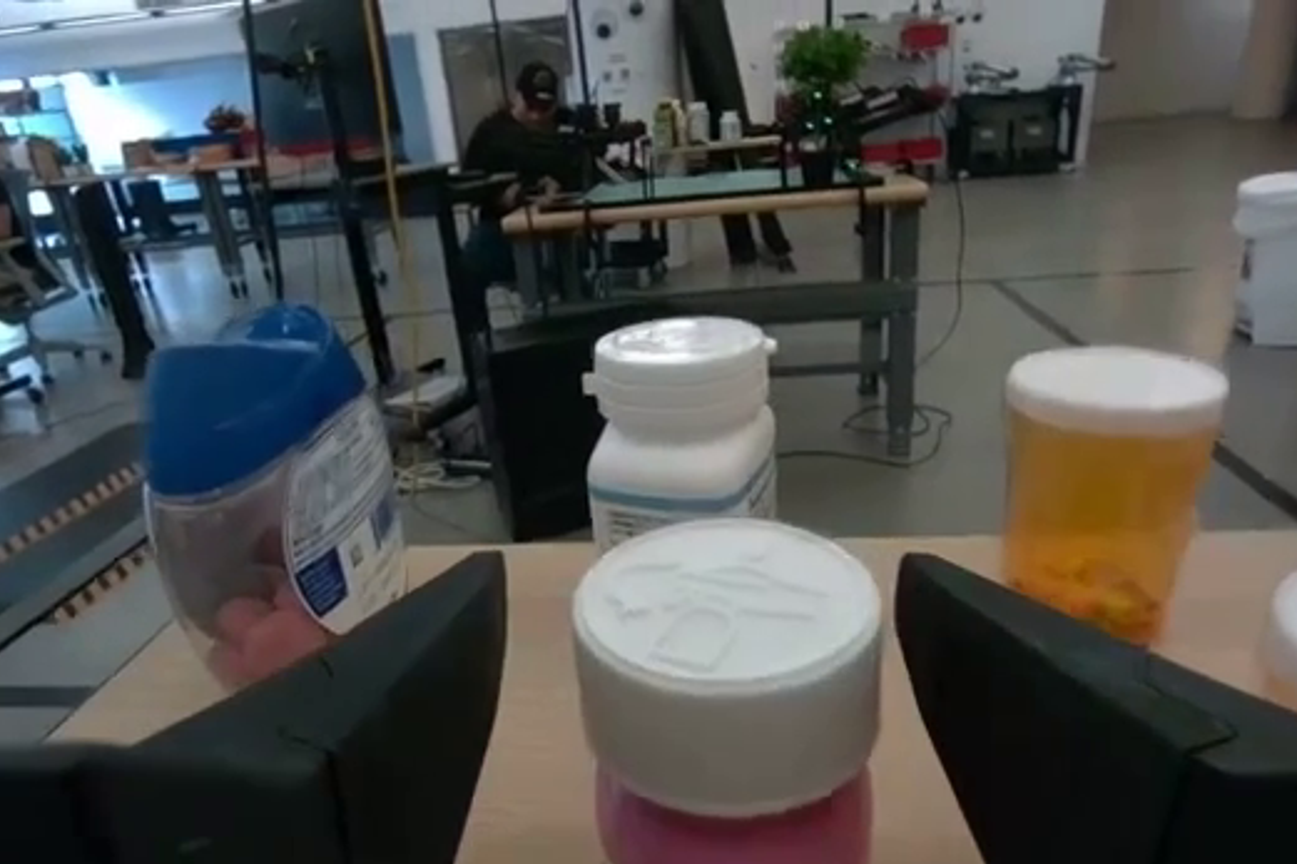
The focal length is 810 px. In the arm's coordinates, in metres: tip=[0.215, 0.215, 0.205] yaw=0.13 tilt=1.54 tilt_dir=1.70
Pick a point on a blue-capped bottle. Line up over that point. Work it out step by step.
Blue-capped bottle: at (275, 509)
Going straight down, the gripper lands at: (712, 596)
Gap right in the image ~ -0.092 m
Gap up in the image ~ 0.068 m
Image right, in the arm's axes = (cos(yaw), sin(yaw)) = (cos(0.13), sin(0.13)) = (0.992, 0.130)
Image up, in the arm's axes = (-sin(yaw), cos(yaw)) = (-0.130, 0.992)
Move = gap right * image right + gap up * image up = -0.092 * (0.992, 0.130) + 0.068 * (-0.130, 0.992) = (-0.100, 0.055) m
New position = tip + move = (0.215, 0.215) + (-0.100, 0.055) = (0.115, 0.270) m
Length of the move = sqrt((-0.100)**2 + 0.055**2) = 0.114 m
Lined up to begin with (within 0.02 m)? 0.114 >= 0.02, so no
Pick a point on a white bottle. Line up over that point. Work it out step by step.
White bottle: at (683, 427)
Going straight down, the gripper lands at: (712, 596)
Gap right in the image ~ -0.001 m
Gap up in the image ~ 0.070 m
Image right, in the arm's axes = (cos(yaw), sin(yaw)) = (cos(0.13), sin(0.13)) = (0.992, 0.130)
Image up, in the arm's axes = (-sin(yaw), cos(yaw)) = (-0.130, 0.992)
Move = gap right * image right + gap up * image up = -0.001 * (0.992, 0.130) + 0.070 * (-0.130, 0.992) = (-0.010, 0.069) m
New position = tip + move = (0.215, 0.215) + (-0.010, 0.069) = (0.205, 0.284) m
Length of the move = sqrt((-0.010)**2 + 0.069**2) = 0.070 m
Lined up to begin with (within 0.02 m)? 0.070 >= 0.02, so no
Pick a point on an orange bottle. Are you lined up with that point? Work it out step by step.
Orange bottle: at (1111, 486)
Going straight down, the gripper lands at: (712, 596)
Gap right in the image ~ 0.096 m
Gap up in the image ~ 0.071 m
Image right, in the arm's axes = (cos(yaw), sin(yaw)) = (cos(0.13), sin(0.13)) = (0.992, 0.130)
Image up, in the arm's axes = (-sin(yaw), cos(yaw)) = (-0.130, 0.992)
Move = gap right * image right + gap up * image up = 0.096 * (0.992, 0.130) + 0.071 * (-0.130, 0.992) = (0.086, 0.083) m
New position = tip + move = (0.215, 0.215) + (0.086, 0.083) = (0.301, 0.298) m
Length of the move = sqrt(0.086**2 + 0.083**2) = 0.120 m
Lined up (within 0.02 m)? 0.120 >= 0.02, so no
